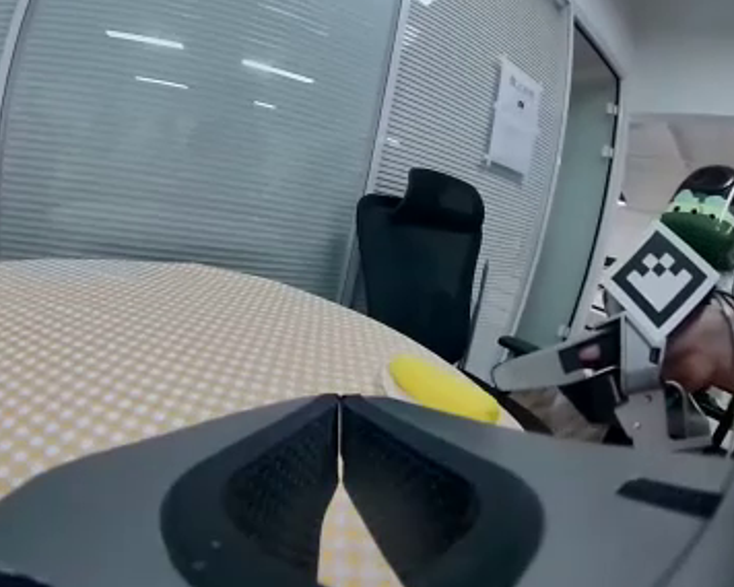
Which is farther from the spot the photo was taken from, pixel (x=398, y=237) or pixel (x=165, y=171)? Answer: Pixel (x=398, y=237)
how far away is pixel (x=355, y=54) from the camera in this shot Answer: 76.7 centimetres
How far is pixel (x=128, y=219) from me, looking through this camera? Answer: 64.1 centimetres
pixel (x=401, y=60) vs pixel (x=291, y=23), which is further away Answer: Pixel (x=401, y=60)
